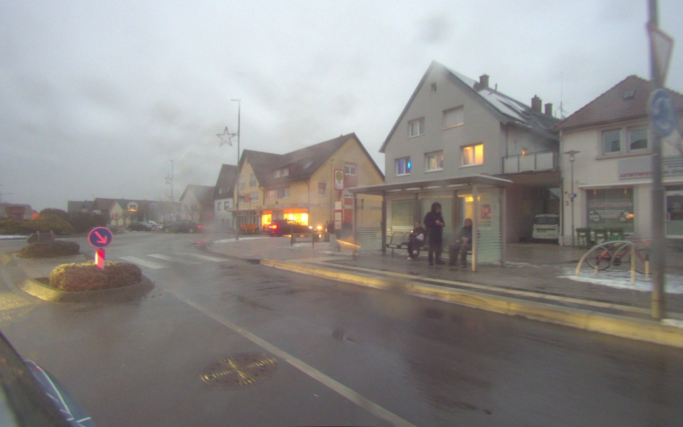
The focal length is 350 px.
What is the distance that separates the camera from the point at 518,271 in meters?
9.13

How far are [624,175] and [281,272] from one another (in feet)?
58.7

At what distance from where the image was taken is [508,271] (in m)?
8.86

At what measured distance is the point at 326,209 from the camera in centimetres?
4191

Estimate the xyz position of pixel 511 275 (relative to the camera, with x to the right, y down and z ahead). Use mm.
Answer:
(4083, 1422, 8278)

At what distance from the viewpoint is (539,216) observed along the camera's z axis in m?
21.7

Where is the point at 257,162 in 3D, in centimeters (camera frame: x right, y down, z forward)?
(-1204, -740, 5417)

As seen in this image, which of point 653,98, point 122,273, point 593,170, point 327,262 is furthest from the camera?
point 593,170

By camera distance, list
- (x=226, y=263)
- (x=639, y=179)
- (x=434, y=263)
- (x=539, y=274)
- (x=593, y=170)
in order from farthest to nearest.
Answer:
(x=593, y=170)
(x=639, y=179)
(x=226, y=263)
(x=434, y=263)
(x=539, y=274)

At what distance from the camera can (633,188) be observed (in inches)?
691

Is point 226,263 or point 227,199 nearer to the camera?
point 226,263

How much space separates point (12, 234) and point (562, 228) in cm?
3207

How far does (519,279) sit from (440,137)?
62.7 ft

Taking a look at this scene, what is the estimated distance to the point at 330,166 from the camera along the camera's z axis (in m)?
42.4

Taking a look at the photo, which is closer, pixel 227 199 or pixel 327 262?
pixel 327 262

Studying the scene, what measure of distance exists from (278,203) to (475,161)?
1128 inches

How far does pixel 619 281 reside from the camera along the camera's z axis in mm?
7029

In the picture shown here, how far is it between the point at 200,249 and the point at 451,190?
12185mm

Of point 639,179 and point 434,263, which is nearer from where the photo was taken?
point 434,263

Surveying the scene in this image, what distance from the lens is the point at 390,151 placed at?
96.2 feet

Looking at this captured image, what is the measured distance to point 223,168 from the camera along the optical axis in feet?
218

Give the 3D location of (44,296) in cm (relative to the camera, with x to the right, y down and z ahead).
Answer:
(-559, 157, 681)

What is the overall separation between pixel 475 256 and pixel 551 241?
15.4 meters
